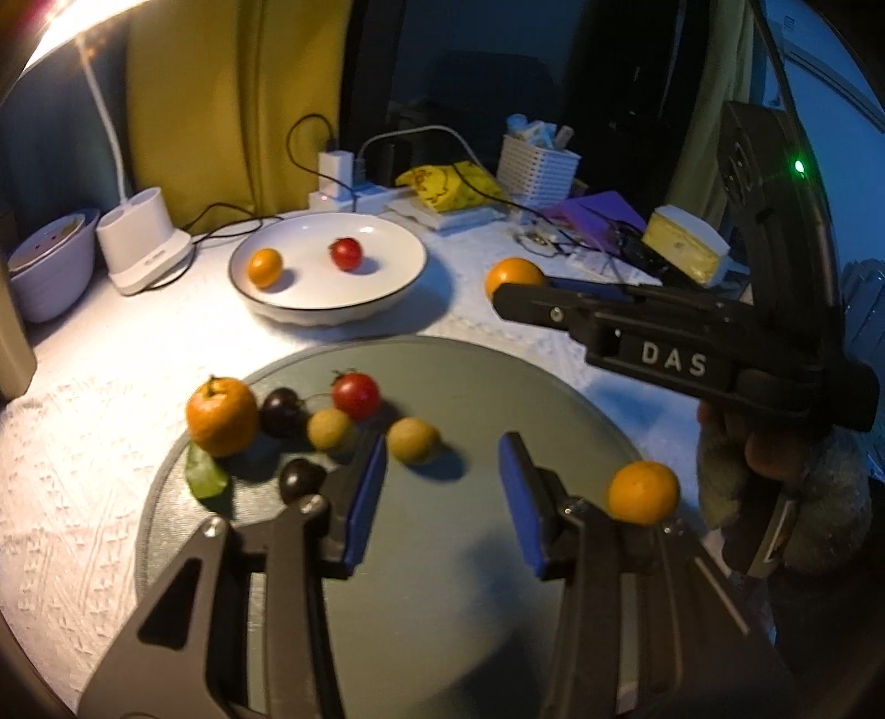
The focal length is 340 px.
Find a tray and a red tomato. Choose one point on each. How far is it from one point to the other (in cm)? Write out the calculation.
Tray: at (443, 608), depth ≈ 12.5 cm
Red tomato: at (355, 394), depth ≈ 17.7 cm
Offset across the image ≈ 10.7 cm
Depth offset = 17.7 - 12.5 = 5.2 cm
Total distance = √(offset across the image² + depth offset²) = √(10.7² + 5.2²) = 11.9 cm
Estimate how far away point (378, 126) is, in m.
0.42
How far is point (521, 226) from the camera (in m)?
0.45
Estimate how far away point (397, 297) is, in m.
0.25
